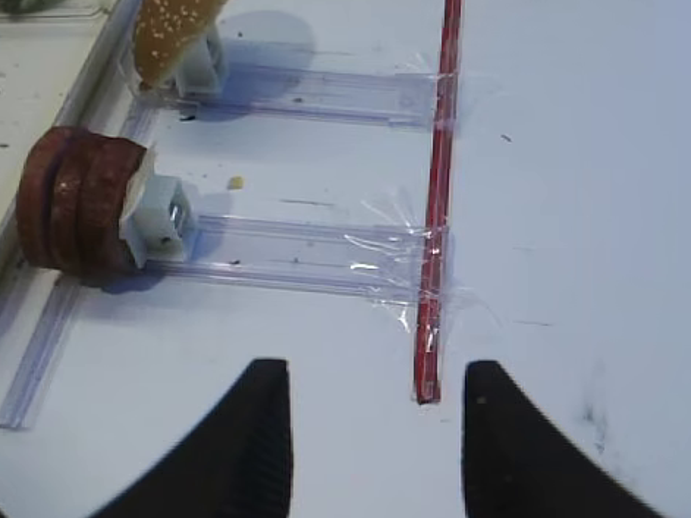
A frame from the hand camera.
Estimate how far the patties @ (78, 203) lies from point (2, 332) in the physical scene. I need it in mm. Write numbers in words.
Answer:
Seventy-five millimetres
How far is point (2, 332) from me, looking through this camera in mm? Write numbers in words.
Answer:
Three hundred twenty-seven millimetres
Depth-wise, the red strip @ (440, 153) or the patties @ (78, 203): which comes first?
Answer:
The patties
